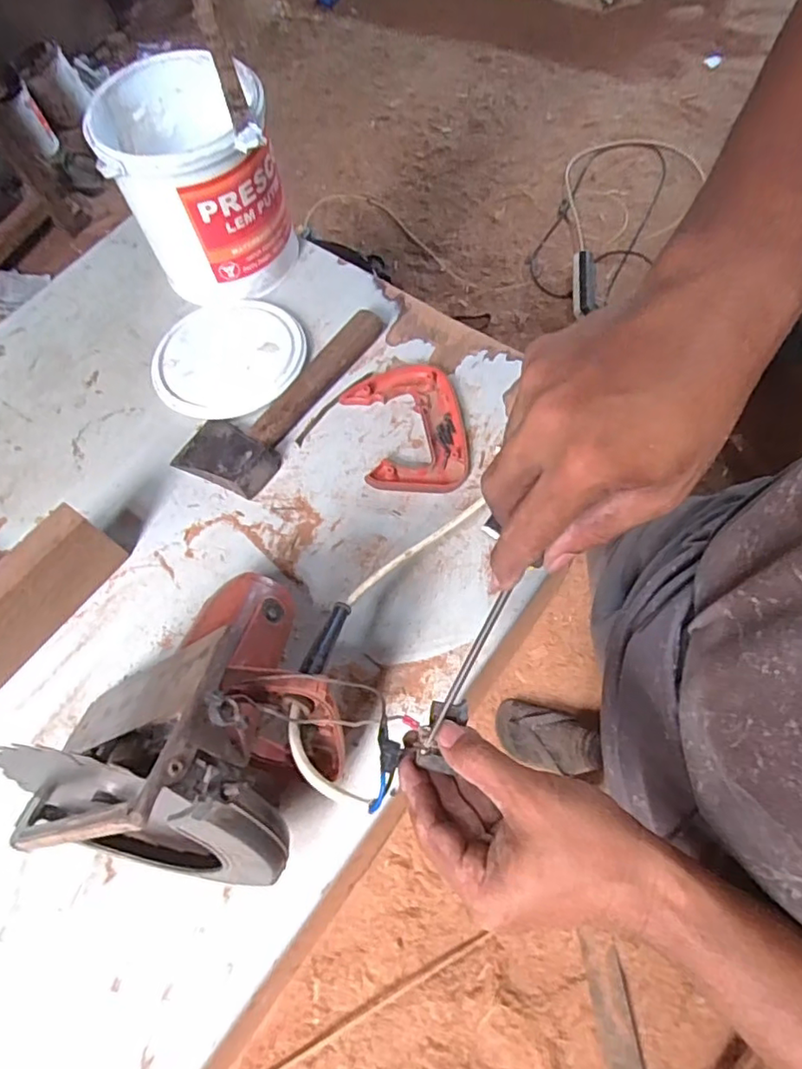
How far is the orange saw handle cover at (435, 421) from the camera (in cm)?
65.3
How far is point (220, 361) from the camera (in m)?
0.68
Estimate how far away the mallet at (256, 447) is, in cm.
66.5
